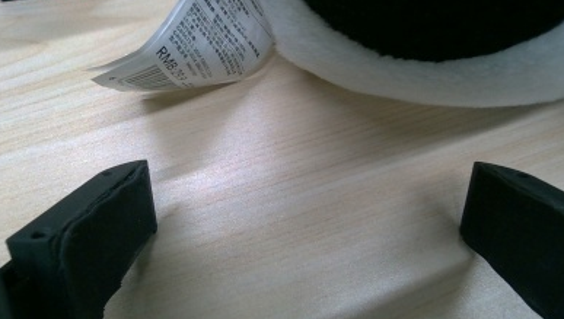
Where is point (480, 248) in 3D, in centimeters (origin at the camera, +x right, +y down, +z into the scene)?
(5.1, 2.3, 8.2)

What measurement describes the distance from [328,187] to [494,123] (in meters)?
0.07

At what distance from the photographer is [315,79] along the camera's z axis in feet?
0.42

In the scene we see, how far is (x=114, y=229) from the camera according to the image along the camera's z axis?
73 millimetres

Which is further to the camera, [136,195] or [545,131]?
[545,131]

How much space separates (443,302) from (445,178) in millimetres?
41

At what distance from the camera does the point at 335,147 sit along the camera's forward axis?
0.12 m

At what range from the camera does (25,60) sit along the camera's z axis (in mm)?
130

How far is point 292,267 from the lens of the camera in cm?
9.8

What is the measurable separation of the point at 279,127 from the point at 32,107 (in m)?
0.10

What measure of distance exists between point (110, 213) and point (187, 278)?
1.42 inches

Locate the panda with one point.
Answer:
(439,63)

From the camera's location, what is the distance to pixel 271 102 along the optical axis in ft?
0.41

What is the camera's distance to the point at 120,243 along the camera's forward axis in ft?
0.24

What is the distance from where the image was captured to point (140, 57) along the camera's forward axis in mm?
91

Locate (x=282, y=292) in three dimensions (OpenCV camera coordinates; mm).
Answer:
(0, 40, 95)

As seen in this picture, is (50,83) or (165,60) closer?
(165,60)

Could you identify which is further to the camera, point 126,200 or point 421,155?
point 421,155
